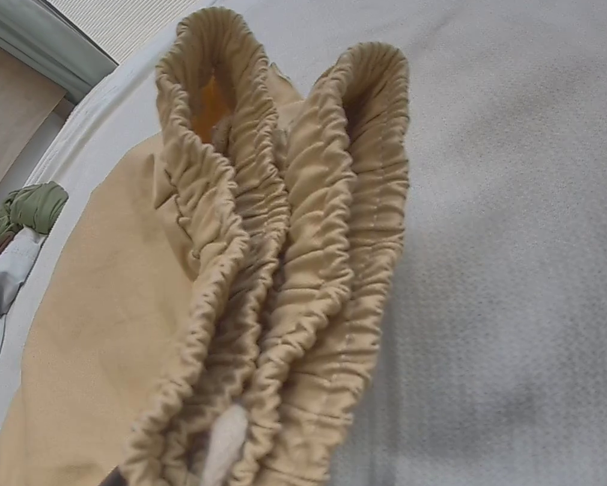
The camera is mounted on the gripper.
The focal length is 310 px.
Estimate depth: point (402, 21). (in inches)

It's about 7 inches away.

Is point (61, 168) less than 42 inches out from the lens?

Yep

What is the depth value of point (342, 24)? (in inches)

It's about 9 inches away.

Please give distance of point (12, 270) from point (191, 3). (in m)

Best guess: 1.15 meters.

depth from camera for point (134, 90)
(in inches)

That's 19 inches.

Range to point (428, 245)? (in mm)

106 millimeters.

